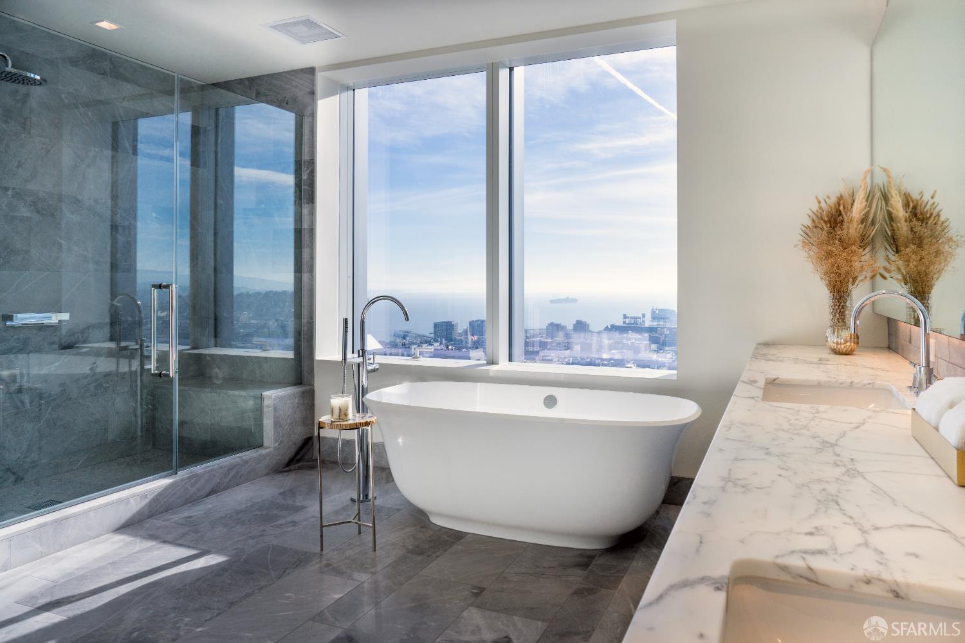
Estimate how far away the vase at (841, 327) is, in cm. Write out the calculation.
Edge pixels: (839, 293), (843, 355)
Real size ≈ 26.5 cm
Size in the image = sqrt((843 - 839)^2 + (355 - 293)^2) = 62 px
Focal length ≈ 640 px
Distance from the camera = focal length * real size / size in the image = 640 * 26.5 / 62 = 273.5 cm
